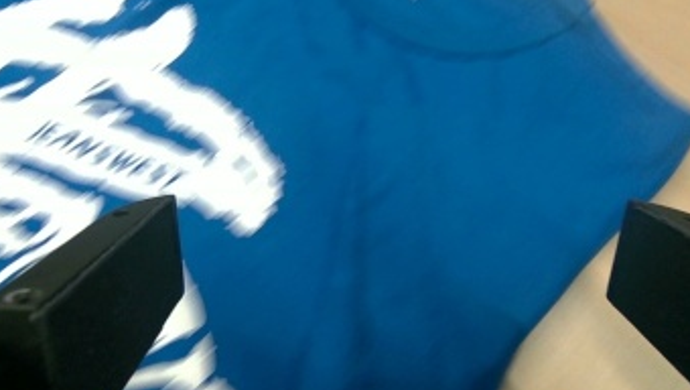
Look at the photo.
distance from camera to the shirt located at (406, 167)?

0.148 m

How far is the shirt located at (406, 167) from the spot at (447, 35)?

0.070 m

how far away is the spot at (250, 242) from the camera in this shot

0.134 m

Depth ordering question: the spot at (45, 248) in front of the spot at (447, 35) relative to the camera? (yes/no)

yes

